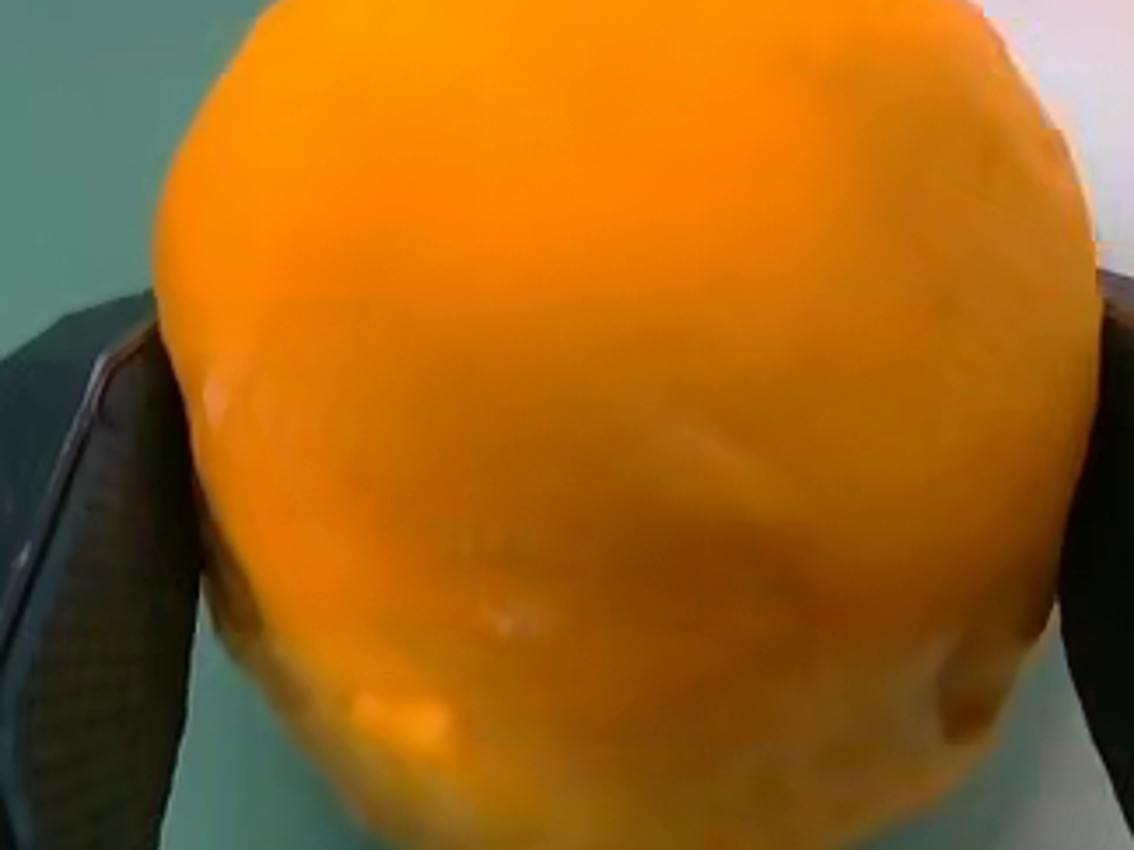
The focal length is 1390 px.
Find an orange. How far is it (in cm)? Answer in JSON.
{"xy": [621, 351], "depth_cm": 6.9}
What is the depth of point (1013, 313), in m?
0.074
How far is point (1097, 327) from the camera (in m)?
0.079
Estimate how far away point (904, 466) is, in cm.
6.9
